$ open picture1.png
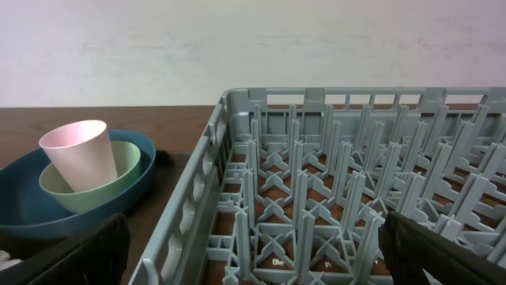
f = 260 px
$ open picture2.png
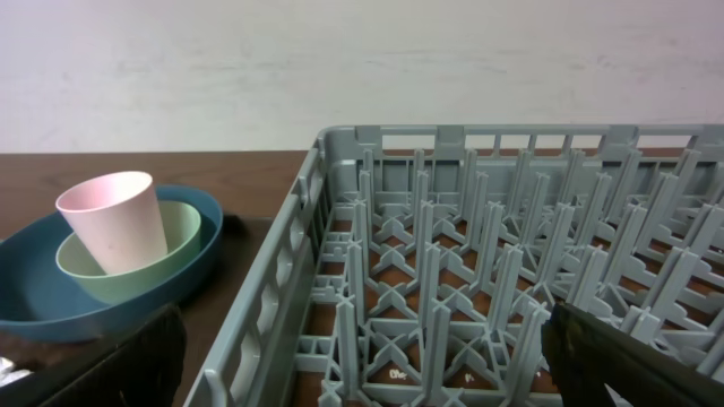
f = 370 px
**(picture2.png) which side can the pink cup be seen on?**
left

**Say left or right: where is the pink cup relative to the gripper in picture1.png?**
left

